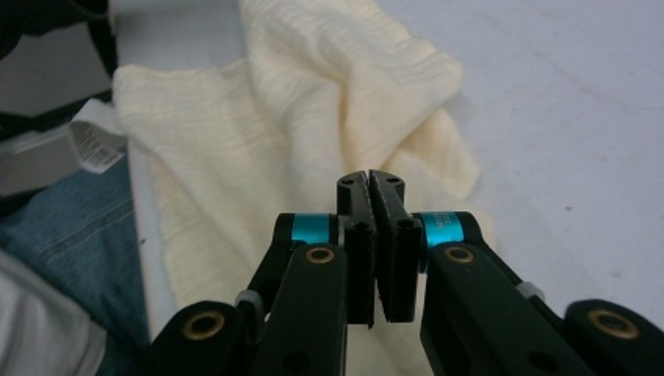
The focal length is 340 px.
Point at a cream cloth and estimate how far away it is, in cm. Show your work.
Location: (257, 129)
Endpoints: (153, 185), (456, 61)
Size in pixels = √((456 − 153)² + (185 − 61)²) = 327 px
True size ≈ 19.1 cm
Distance = focal length × true size ÷ size in pixels = 340 × 19.1 ÷ 327 = 19.9 cm
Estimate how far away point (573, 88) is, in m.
0.188
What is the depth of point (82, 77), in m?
1.297
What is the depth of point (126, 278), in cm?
30.1
